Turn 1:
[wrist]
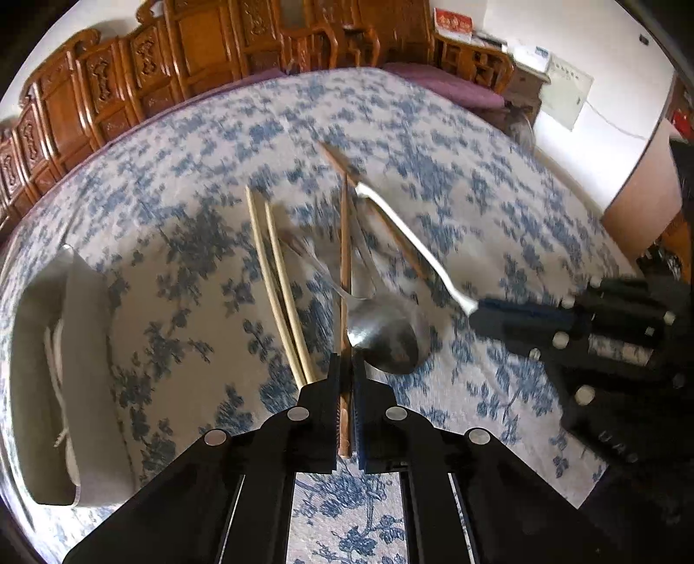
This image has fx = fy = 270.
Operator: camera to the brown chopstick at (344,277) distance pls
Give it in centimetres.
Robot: 16.3
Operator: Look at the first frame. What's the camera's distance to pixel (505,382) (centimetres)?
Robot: 14.4
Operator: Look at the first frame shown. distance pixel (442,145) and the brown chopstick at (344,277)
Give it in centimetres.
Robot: 24.1
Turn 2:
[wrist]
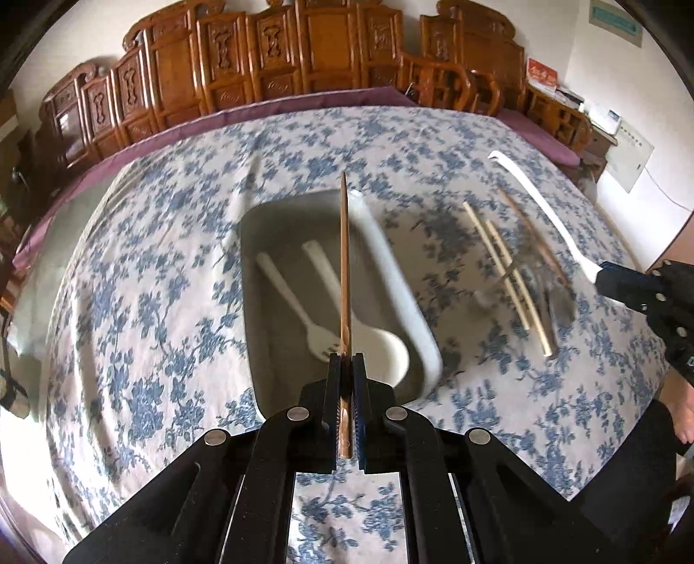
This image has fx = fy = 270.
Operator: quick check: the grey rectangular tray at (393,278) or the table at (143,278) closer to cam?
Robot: grey rectangular tray
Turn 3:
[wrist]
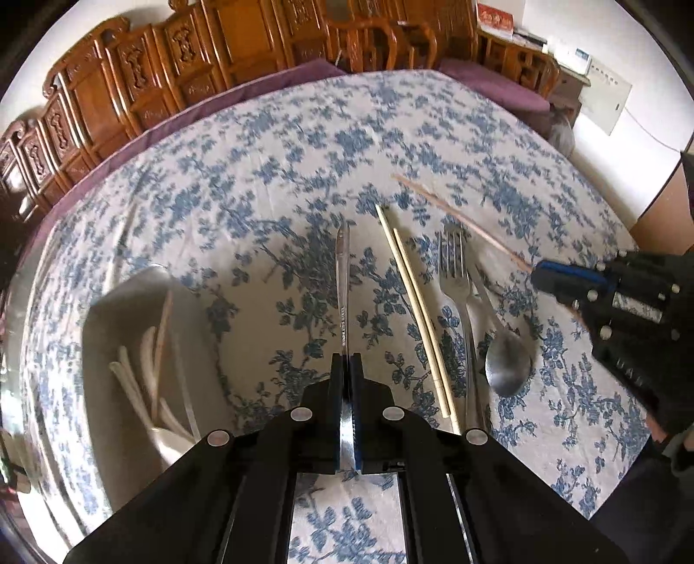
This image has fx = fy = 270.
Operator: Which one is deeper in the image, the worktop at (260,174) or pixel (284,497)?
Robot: worktop at (260,174)
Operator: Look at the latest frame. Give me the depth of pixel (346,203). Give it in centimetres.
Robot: 24.9
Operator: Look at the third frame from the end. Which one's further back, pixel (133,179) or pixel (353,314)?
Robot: pixel (133,179)
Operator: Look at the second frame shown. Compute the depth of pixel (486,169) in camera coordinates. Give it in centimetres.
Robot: 39.1
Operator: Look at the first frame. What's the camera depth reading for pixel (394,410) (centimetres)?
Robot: 7.9
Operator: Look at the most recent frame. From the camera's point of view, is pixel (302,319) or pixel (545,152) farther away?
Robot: pixel (545,152)
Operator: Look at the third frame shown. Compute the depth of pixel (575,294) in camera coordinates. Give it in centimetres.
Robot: 11.5
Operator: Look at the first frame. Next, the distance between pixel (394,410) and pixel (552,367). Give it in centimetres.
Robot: 6.5
